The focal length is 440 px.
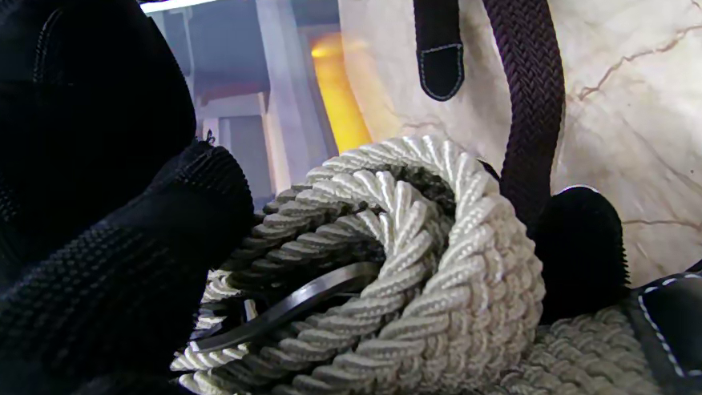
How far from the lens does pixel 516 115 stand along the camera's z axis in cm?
20.5

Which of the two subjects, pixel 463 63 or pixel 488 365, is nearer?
pixel 488 365

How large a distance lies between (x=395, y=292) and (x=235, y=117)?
2.422ft

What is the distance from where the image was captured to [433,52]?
31.3 centimetres

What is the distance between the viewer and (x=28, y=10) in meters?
0.121

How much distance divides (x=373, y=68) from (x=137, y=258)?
584mm

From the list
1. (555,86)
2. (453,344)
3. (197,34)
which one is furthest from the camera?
(197,34)

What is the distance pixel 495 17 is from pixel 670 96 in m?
0.083

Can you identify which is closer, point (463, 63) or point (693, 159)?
point (693, 159)

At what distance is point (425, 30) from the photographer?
0.307 m

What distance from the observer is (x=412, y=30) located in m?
0.421

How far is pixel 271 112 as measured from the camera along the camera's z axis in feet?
2.568

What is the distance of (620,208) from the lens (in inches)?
7.46

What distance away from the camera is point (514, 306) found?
0.075 meters

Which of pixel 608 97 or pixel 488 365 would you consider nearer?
pixel 488 365

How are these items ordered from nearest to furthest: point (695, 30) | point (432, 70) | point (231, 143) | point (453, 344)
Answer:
point (453, 344) → point (695, 30) → point (432, 70) → point (231, 143)

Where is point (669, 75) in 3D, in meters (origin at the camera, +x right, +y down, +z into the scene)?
(0.110, -0.042, 0.155)

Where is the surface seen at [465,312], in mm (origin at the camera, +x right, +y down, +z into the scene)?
(19, 19, 73)

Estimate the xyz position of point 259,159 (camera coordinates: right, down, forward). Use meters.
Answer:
(-0.145, -0.059, 0.697)

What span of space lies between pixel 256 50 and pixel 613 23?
31.09 inches

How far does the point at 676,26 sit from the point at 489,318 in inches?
5.42

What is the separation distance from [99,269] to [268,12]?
959mm

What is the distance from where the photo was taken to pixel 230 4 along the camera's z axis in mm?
937
